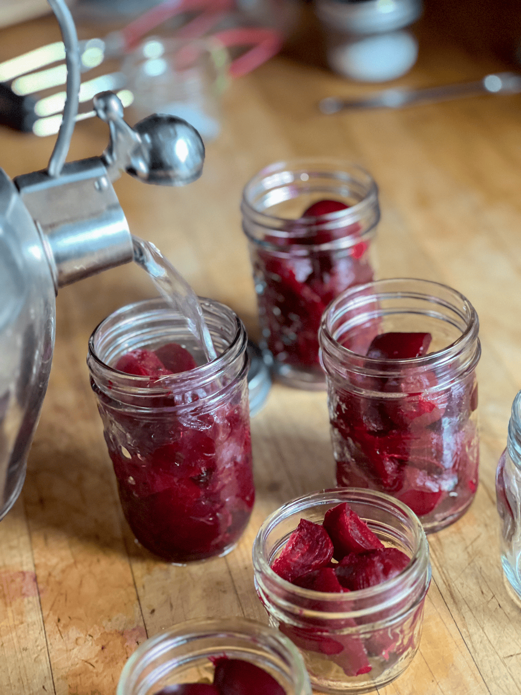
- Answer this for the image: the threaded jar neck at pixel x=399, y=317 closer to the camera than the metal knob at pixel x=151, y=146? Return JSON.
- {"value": false}
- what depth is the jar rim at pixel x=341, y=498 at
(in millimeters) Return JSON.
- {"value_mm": 528}
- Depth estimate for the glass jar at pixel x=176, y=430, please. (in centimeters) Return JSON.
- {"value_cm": 52.9}
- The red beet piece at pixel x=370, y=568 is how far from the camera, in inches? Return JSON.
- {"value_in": 19.3}
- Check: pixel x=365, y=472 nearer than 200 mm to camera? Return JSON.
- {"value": false}
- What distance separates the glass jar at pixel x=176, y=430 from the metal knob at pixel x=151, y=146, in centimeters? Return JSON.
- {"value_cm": 12.2}
